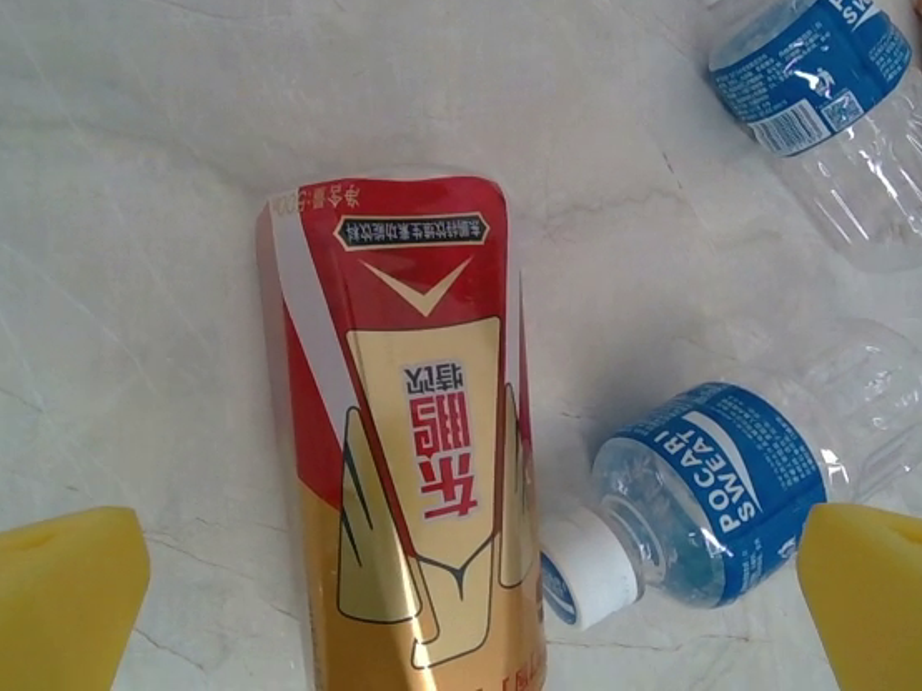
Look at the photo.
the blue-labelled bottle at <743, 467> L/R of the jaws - right
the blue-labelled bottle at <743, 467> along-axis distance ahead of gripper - 88 millimetres
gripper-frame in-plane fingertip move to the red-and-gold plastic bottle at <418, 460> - 12 millimetres left and 29 millimetres down
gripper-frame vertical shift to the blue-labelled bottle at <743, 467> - 63 millimetres down
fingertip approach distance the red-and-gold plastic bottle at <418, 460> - 52 millimetres
